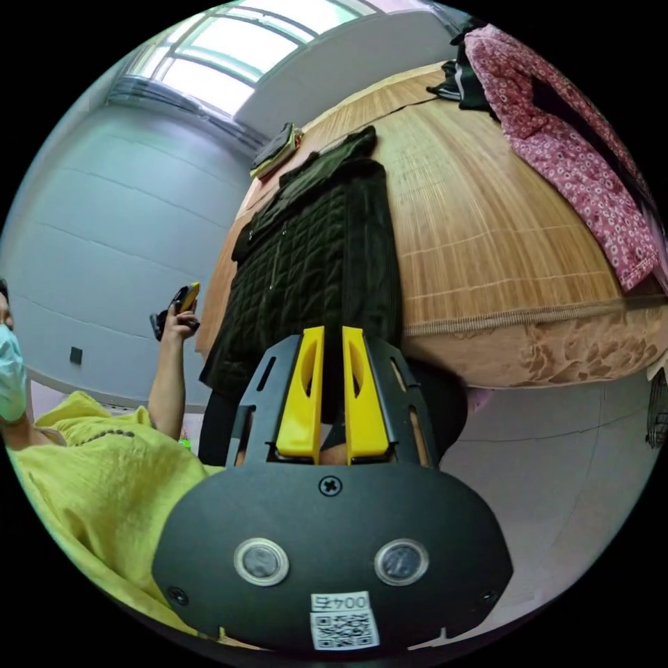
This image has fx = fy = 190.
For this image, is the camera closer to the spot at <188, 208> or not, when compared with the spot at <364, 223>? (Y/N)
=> N
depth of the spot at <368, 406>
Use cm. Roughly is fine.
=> roughly 7 centimeters
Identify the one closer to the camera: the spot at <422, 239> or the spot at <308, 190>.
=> the spot at <422, 239>
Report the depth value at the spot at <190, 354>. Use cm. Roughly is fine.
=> roughly 109 centimeters
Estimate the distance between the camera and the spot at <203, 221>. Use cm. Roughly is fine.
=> roughly 113 centimeters
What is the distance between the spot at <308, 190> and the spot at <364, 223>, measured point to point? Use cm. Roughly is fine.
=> roughly 22 centimeters
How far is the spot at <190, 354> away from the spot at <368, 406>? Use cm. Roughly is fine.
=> roughly 143 centimeters
